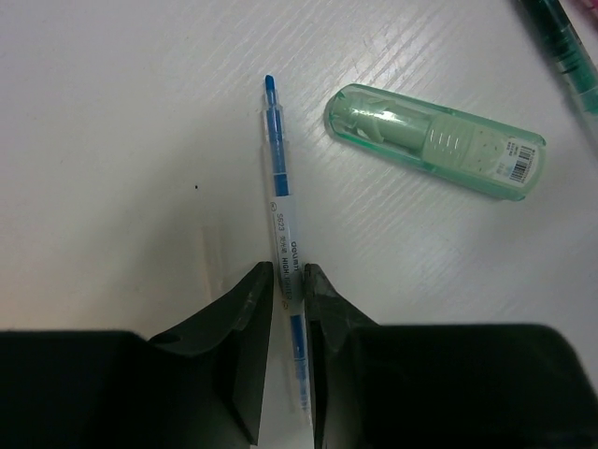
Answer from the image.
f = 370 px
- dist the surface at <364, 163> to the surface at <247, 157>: 4.7 cm.
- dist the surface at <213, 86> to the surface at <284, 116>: 2.9 cm.
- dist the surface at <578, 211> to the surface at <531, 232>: 2.2 cm.
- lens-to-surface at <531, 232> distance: 15.6 cm.
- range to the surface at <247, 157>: 14.2 cm.
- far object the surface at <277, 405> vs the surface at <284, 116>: The surface at <277, 405>.
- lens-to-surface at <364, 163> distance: 14.6 cm.
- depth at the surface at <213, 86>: 13.6 cm.
